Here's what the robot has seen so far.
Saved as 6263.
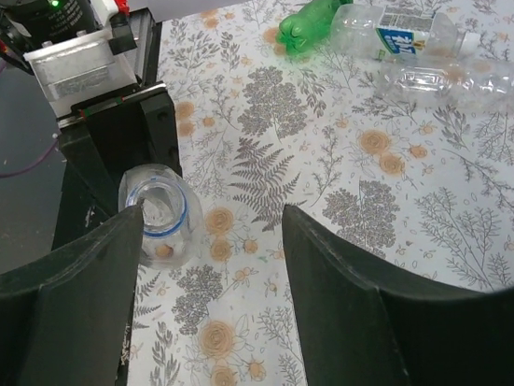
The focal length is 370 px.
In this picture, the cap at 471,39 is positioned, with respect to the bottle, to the right.
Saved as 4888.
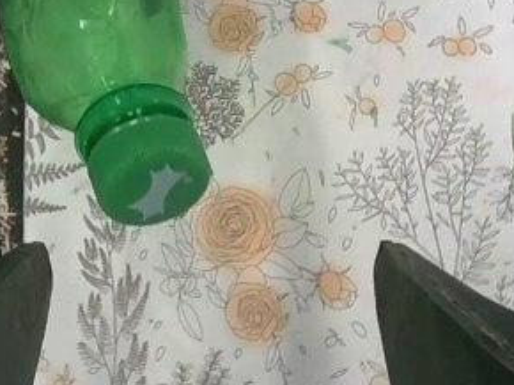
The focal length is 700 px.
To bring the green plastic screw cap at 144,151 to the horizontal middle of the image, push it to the right.
